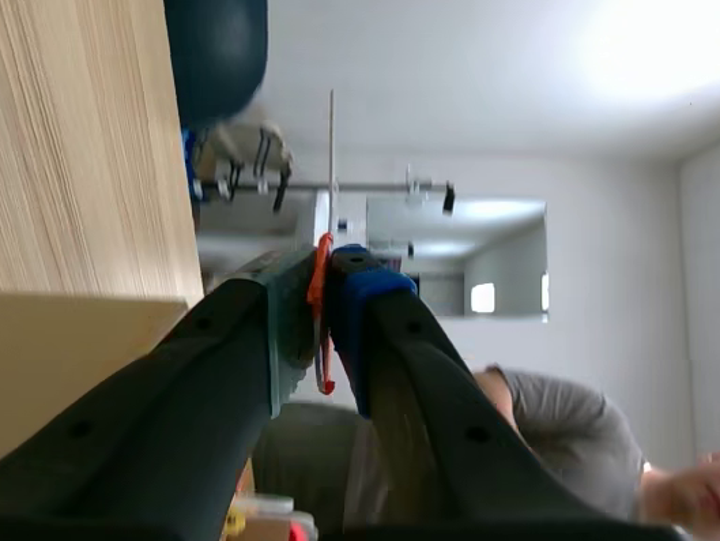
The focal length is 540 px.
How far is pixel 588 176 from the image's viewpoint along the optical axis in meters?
2.49

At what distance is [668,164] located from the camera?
246.7cm

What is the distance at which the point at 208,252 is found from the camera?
2323 mm

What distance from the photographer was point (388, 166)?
255.4 cm

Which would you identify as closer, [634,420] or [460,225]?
[634,420]

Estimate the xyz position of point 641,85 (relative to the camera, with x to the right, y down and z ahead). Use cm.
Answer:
(96.8, -63.5, 176.0)

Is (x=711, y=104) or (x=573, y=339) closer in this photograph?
(x=711, y=104)

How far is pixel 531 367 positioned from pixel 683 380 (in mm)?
700

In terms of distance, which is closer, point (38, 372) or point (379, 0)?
point (38, 372)

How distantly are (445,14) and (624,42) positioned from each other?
55.4 cm

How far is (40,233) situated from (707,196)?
262.4cm

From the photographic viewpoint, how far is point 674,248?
244.6 centimetres

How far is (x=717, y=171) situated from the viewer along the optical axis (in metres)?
2.19

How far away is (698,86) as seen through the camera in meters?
1.74

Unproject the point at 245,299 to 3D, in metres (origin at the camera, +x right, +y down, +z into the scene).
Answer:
(-0.021, 0.005, 0.097)

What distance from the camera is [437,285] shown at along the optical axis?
292.5 centimetres

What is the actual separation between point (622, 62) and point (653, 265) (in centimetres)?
117.9
